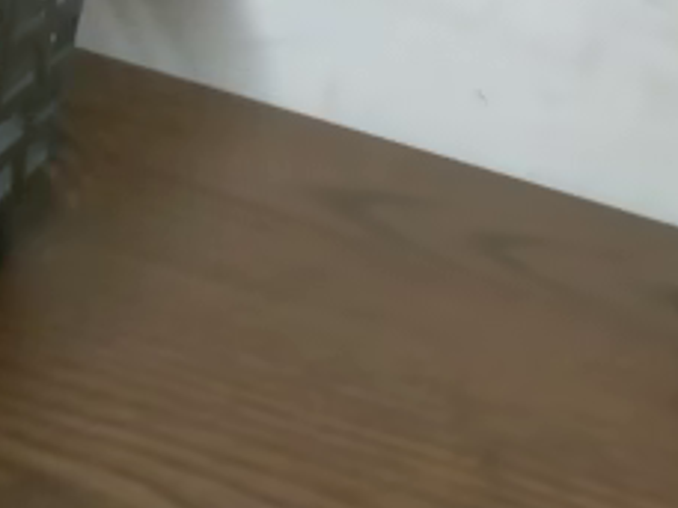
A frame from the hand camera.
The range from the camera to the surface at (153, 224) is 18.3 in.
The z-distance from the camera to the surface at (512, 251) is 20.7 in.
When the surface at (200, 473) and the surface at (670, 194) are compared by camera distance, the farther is the surface at (670, 194).
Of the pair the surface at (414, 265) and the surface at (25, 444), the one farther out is the surface at (414, 265).
